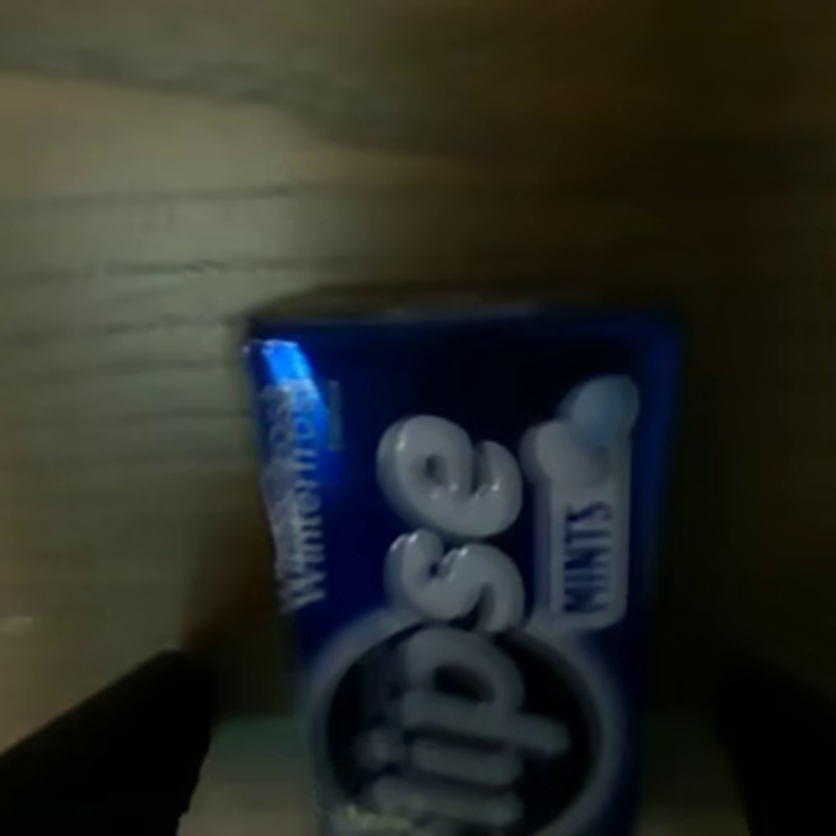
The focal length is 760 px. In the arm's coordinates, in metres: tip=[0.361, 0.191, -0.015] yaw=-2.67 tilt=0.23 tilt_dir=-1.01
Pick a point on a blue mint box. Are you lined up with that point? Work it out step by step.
Blue mint box: at (467, 579)
Going straight down, the gripper lands at: (476, 658)
Gap right in the picture ≈ -0.001 m
Gap up in the picture ≈ 0.025 m
Picture right, in the arm's axes = (cos(yaw), sin(yaw)) = (cos(-2.67), sin(-2.67)) = (-0.891, -0.454)
Picture up, in the arm's axes = (-sin(yaw), cos(yaw)) = (0.454, -0.891)
Move = gap right · picture right + gap up · picture up = -0.001 · (-0.891, -0.454) + 0.025 · (0.454, -0.891) = (0.012, -0.022) m
New position = tip + move = (0.361, 0.191) + (0.012, -0.022) = (0.373, 0.169) m
Length of the move = √(0.012² + (-0.022)²) = 0.025 m
Lined up (within 0.02 m)? 0.025 ≥ 0.02, so no
